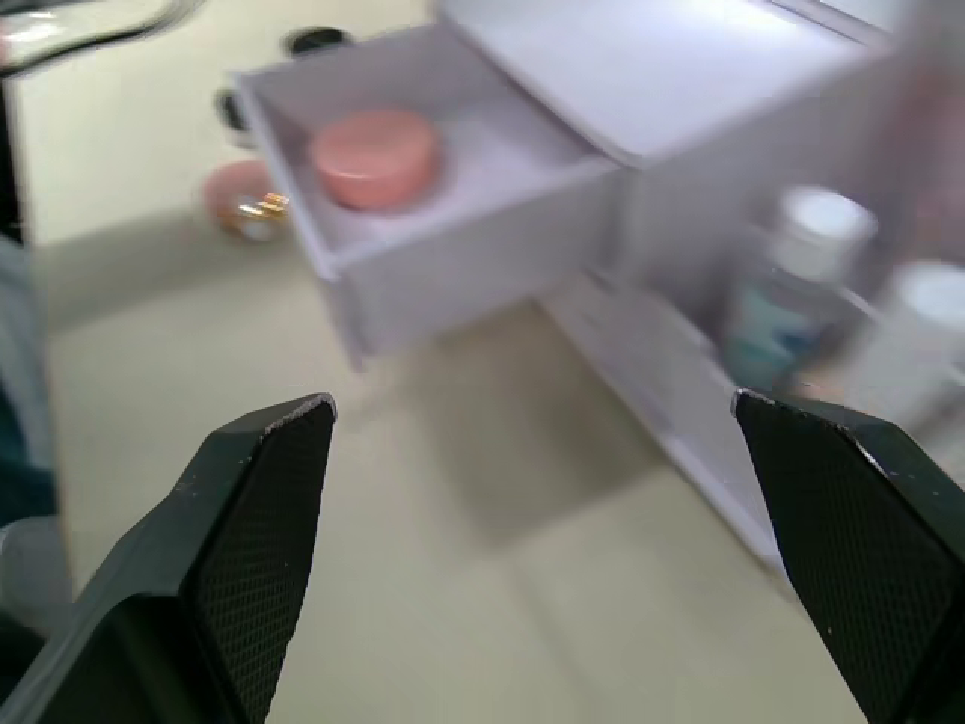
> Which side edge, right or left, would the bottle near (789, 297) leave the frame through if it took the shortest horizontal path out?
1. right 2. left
1
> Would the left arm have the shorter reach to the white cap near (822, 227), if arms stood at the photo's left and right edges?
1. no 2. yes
1
